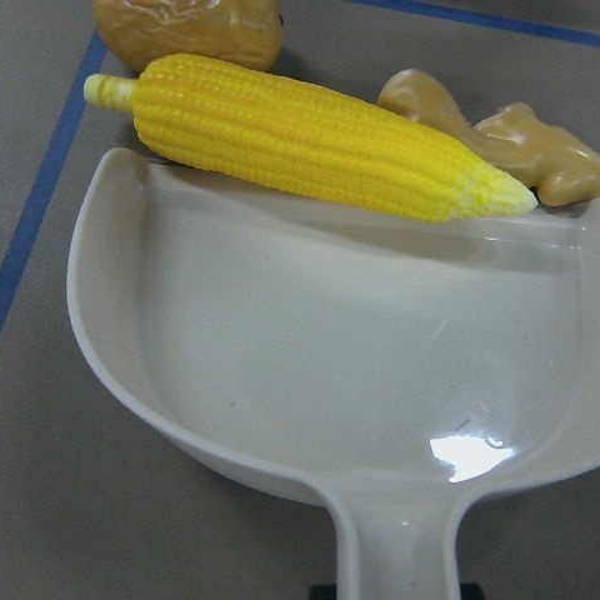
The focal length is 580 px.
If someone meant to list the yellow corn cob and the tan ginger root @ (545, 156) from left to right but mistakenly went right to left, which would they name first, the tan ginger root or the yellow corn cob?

the tan ginger root

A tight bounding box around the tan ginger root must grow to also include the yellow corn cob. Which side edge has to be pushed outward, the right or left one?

left

